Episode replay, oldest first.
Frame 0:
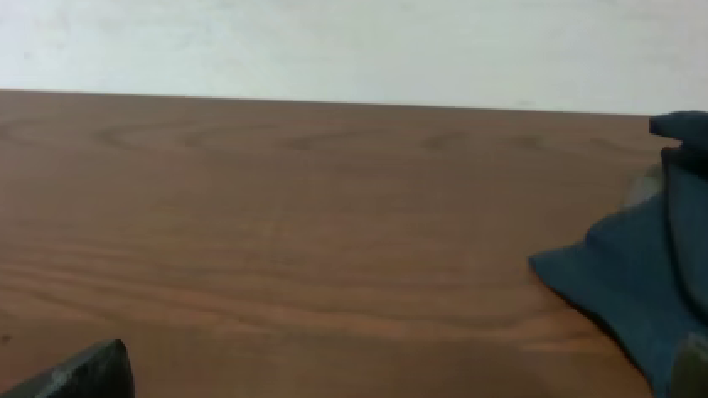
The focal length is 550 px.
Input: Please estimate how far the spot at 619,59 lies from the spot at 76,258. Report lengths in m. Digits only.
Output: 0.53
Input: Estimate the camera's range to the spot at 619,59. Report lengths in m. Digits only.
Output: 0.54
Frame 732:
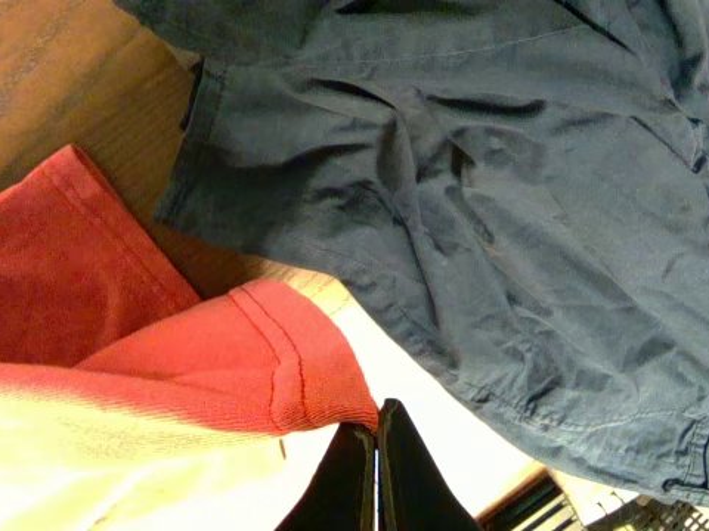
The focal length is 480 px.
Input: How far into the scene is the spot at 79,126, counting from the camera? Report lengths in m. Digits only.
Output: 0.25
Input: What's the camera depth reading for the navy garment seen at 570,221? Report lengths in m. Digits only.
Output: 0.23
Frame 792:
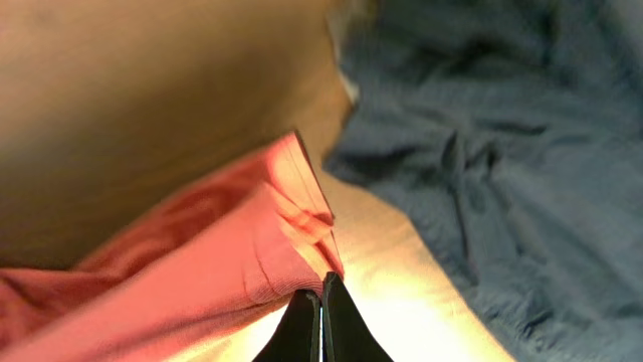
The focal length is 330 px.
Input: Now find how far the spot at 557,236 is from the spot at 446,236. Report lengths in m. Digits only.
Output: 0.09
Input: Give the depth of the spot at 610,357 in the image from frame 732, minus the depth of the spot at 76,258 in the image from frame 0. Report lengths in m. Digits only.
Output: -0.11
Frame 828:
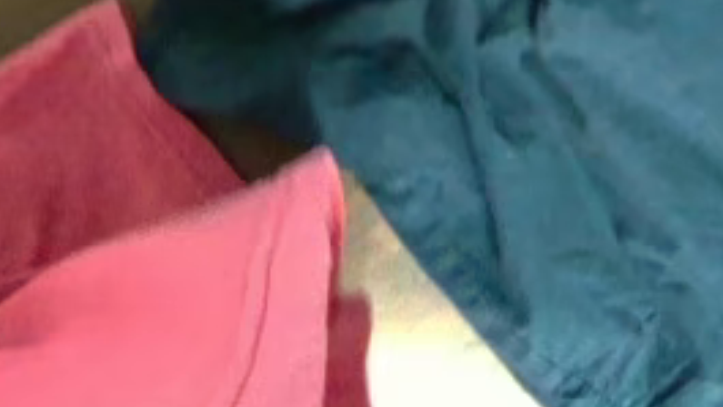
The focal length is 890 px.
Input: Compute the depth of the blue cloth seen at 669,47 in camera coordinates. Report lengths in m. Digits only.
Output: 0.30
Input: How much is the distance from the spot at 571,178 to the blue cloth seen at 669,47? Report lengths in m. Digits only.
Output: 0.07
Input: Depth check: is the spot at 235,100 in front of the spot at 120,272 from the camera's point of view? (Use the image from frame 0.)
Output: no
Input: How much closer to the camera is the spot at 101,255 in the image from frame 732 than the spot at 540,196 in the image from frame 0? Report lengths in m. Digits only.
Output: 0.19
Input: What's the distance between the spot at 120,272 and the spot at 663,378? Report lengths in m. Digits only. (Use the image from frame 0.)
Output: 0.34
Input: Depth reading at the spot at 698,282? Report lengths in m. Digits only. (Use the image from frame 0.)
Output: 0.32
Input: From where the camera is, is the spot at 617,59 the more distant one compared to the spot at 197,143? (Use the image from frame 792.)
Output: no
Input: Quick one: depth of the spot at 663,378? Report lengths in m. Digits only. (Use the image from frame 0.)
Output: 0.29
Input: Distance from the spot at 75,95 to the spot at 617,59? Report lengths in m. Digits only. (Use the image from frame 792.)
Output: 0.55
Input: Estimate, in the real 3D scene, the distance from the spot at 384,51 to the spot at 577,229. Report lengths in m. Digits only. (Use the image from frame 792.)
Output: 0.23
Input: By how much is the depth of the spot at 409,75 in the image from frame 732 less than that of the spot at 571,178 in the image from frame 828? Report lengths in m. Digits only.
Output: 0.17
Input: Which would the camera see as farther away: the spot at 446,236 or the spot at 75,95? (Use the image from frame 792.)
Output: spot at 75,95
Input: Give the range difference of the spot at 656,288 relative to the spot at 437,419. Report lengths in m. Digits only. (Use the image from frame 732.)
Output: -0.10
